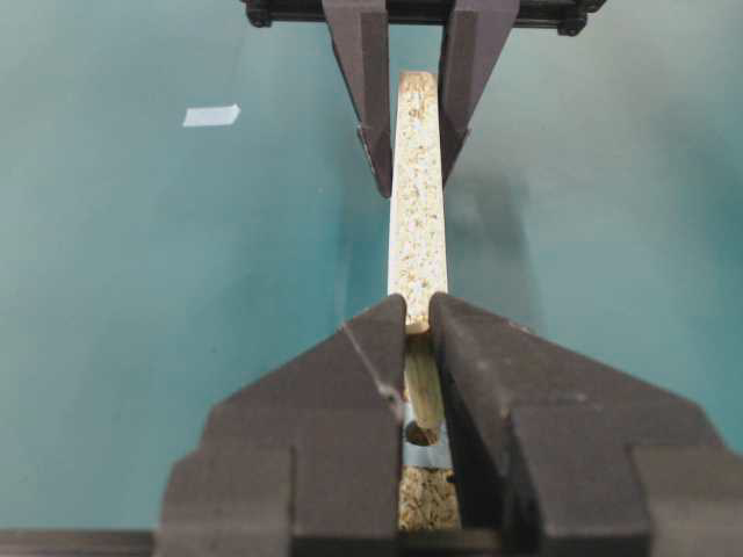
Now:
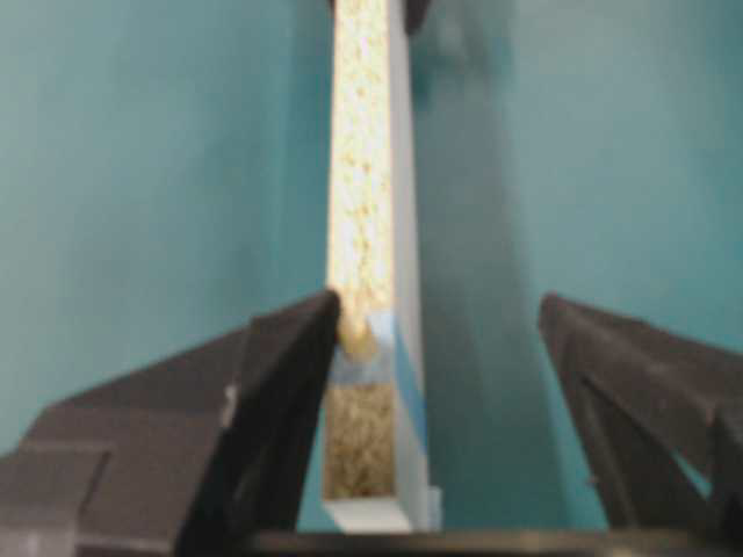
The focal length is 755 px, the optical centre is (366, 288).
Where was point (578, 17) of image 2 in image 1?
[599, 276]
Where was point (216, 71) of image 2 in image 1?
[282, 294]
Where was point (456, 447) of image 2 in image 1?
out of view
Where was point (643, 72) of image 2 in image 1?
[658, 323]
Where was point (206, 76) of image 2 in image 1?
[273, 297]
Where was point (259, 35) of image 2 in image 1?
[322, 270]
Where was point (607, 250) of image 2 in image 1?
hidden
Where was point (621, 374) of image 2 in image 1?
on the gripper
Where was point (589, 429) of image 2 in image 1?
on the gripper
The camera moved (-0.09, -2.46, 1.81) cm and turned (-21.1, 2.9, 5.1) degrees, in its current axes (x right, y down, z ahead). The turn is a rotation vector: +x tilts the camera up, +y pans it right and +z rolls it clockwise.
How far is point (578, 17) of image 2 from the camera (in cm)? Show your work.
In image 1: (599, 276)
Lens distortion: small
Without the rotation = (599, 276) rotated by (21.1, -2.9, -5.1) degrees = (560, -36)
Disparity in y = -36 - 17 = -53 px
Pixels from centre = -36 - 288 = -324 px
Depth = (focal length * move down - pixels from centre * move ahead) / disparity = (755 * (-2.46) - (-324) * 1.81) / (-53) = (-1857.3 - (-586.44)) / (-53) = -1270.86 / (-53) = 24.0 cm
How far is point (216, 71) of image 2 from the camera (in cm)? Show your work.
In image 1: (282, 294)
Lens distortion: small
Without the rotation = (282, 294) rotated by (21.1, -2.9, -5.1) degrees = (224, 13)
Disparity in y = 13 - 71 = -58 px
Pixels from centre = 13 - 288 = -275 px
Depth = (focal length * move down - pixels from centre * move ahead) / disparity = (755 * (-2.46) - (-275) * 1.81) / (-58) = (-1857.3 - (-497.75)) / (-58) = -1359.55 / (-58) = 23.4 cm
